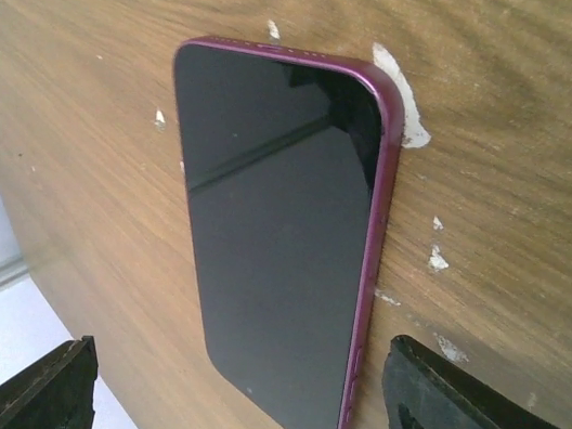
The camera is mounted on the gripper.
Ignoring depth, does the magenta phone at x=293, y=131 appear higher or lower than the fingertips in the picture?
Higher

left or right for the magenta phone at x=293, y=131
Right

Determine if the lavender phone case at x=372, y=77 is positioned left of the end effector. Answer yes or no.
No

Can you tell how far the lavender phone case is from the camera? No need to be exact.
Approximately 9 centimeters

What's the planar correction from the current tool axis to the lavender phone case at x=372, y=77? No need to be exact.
Right 3 centimeters, up 6 centimeters

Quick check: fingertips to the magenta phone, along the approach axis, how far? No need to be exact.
Approximately 3 centimeters

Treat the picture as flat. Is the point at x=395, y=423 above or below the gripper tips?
Below

